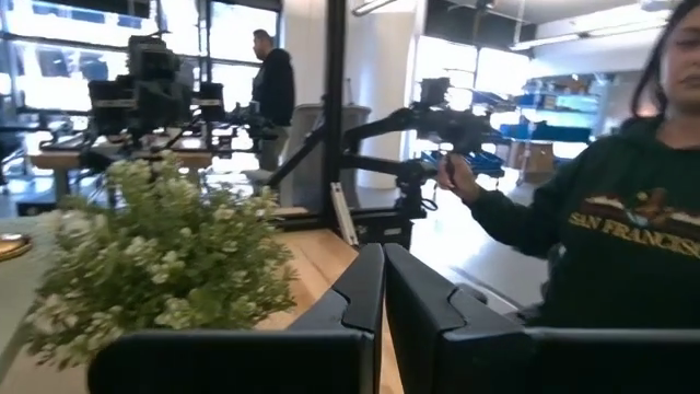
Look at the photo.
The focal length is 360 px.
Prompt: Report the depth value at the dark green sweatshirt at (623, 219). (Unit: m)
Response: 0.603 metres

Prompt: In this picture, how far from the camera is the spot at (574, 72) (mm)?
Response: 4618 millimetres

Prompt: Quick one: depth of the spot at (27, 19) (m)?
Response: 3.369 metres

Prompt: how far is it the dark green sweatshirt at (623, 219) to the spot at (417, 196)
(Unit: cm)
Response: 49.6 centimetres

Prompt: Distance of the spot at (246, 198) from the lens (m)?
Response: 0.286 metres

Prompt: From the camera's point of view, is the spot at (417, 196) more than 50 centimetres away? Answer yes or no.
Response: yes

